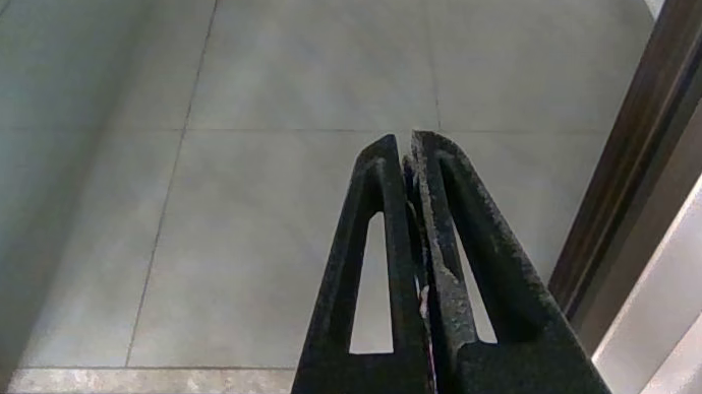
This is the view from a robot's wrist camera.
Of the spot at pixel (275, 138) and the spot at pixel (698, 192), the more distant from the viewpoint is the spot at pixel (275, 138).
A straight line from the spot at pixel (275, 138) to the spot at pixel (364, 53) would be 1.2 ft long.
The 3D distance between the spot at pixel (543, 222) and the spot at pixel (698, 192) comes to 2.5 ft.
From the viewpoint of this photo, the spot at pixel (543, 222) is 4.3 ft away.
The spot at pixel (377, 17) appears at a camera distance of 5.6 ft.
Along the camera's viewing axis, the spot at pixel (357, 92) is 5.1 ft out.
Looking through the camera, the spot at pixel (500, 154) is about 4.7 ft away.
